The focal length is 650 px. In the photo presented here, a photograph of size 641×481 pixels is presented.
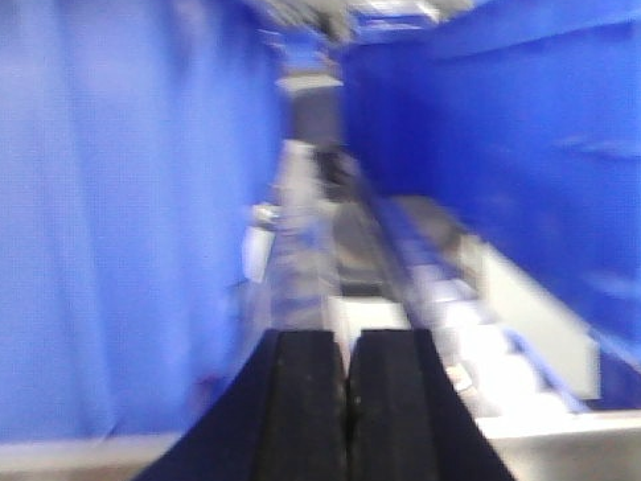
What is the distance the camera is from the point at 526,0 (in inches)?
12.70

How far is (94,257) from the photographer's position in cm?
20.2

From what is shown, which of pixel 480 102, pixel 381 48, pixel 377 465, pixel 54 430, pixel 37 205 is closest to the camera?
pixel 377 465

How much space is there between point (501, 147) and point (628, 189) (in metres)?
0.146

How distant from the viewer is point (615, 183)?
26.6 cm

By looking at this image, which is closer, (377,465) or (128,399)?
(377,465)

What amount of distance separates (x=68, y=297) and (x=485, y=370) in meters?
0.177

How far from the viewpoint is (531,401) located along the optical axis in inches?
10.39

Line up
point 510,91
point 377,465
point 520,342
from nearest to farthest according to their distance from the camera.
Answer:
point 377,465 → point 520,342 → point 510,91

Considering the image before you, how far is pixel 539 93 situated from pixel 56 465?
0.266 m

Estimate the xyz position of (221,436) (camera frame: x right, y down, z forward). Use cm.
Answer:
(-1.2, 2.5, 8.6)

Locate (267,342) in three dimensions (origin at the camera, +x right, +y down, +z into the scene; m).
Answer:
(-0.009, 0.017, 0.109)

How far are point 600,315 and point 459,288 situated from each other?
0.380ft

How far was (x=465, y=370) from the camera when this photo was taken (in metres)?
0.291

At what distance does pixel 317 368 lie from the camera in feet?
0.327

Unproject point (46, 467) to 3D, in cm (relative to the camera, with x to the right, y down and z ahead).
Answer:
(-8.1, 6.7, 20.3)

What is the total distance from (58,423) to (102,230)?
0.066m

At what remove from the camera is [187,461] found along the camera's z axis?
81 millimetres

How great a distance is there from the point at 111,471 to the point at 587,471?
0.146m

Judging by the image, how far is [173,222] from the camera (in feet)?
0.704

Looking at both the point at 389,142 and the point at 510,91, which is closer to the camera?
the point at 510,91

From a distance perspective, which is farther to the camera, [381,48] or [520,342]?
[381,48]

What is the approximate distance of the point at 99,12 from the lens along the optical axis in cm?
18.3
